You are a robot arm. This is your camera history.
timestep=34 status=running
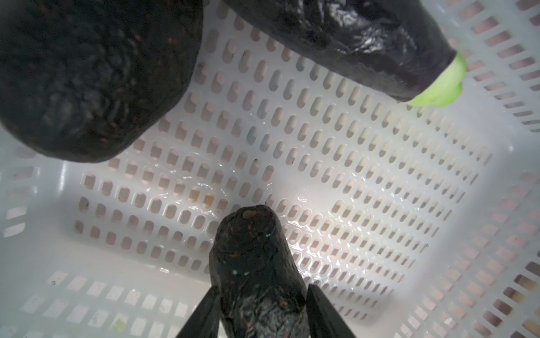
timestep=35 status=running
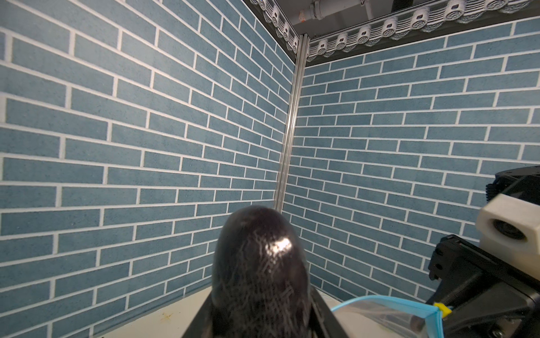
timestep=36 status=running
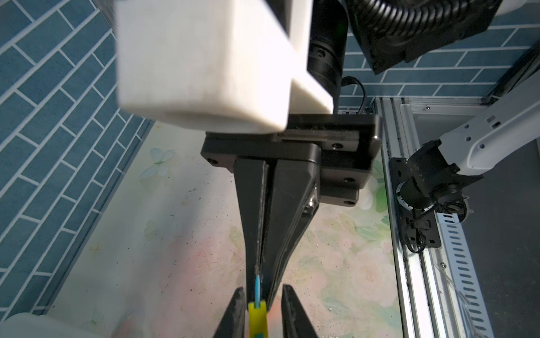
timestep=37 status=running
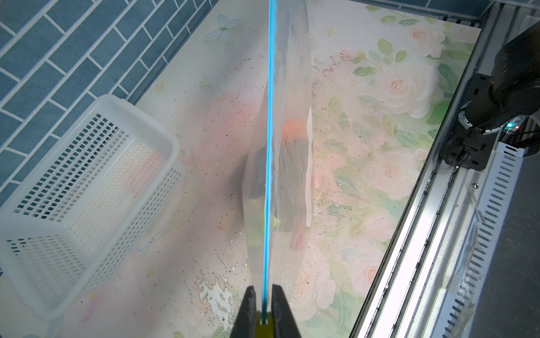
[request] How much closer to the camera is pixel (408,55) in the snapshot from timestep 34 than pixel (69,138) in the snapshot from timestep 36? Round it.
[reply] 36 cm
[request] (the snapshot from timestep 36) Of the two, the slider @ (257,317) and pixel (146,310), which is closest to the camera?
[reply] The slider @ (257,317)
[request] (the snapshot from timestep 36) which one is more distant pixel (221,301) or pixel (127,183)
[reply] Pixel (127,183)
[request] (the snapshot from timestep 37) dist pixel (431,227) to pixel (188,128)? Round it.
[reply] Approx. 56 cm
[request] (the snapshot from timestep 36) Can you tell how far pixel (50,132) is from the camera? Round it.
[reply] Approx. 41 cm
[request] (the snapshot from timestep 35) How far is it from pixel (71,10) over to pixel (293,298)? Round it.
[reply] Approx. 50 cm
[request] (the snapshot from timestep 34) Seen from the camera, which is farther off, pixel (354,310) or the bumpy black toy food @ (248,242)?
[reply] Pixel (354,310)
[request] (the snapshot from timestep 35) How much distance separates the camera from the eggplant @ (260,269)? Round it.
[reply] Approx. 7 cm
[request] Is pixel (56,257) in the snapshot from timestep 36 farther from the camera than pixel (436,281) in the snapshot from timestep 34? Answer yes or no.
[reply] Yes
